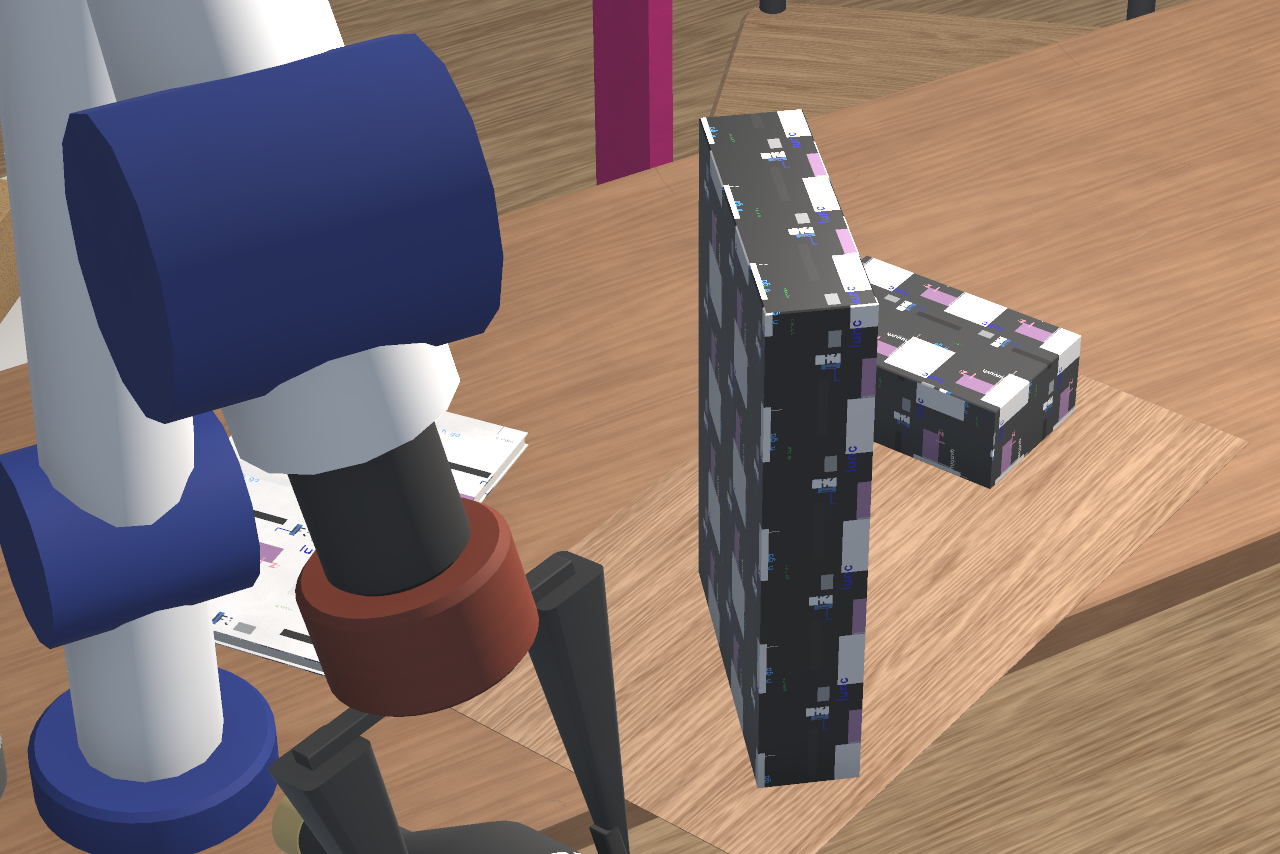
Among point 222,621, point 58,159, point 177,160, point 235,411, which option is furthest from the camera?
point 222,621

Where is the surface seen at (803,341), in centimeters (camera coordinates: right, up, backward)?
(8.0, 4.2, -153.0)

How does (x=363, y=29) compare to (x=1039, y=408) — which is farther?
(x=363, y=29)

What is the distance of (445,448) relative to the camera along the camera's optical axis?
193.9cm

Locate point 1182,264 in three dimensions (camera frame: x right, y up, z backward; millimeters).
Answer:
(366, 110, -2120)

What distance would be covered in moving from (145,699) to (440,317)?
0.686 meters

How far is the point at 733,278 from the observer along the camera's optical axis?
1606 mm

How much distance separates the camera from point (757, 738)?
66.07 inches

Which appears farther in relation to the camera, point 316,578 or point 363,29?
point 363,29

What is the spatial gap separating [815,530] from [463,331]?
615mm

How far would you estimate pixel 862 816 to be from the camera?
2948 mm

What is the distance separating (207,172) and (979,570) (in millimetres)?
977

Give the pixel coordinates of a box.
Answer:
(784, 443)

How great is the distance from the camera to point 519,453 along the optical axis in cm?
194.9

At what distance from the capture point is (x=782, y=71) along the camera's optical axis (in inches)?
124.93

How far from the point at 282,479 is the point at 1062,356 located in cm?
48.5

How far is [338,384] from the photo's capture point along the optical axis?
38.82 inches

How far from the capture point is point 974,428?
1897 mm
